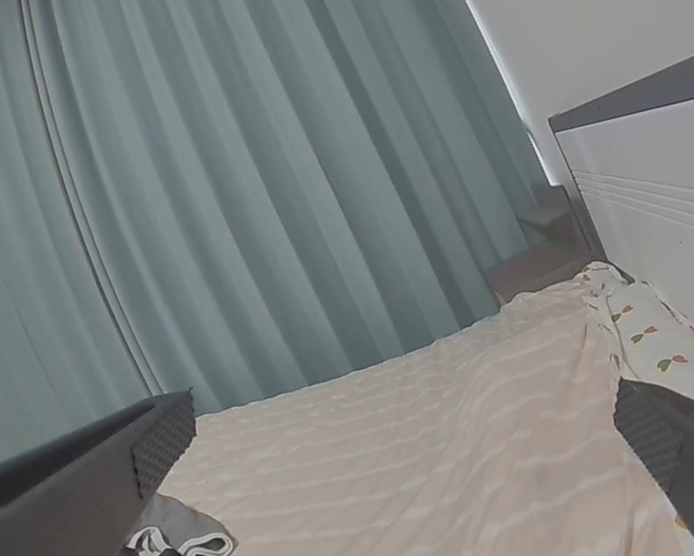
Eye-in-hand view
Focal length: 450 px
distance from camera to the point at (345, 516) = 0.76m
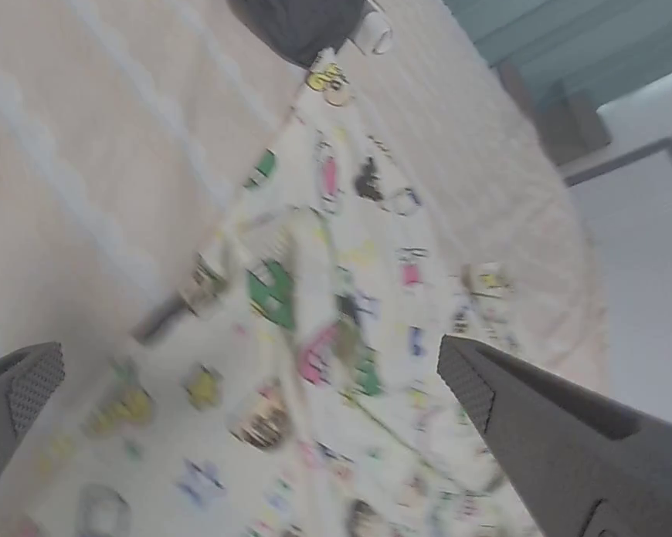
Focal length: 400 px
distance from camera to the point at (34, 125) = 0.15m
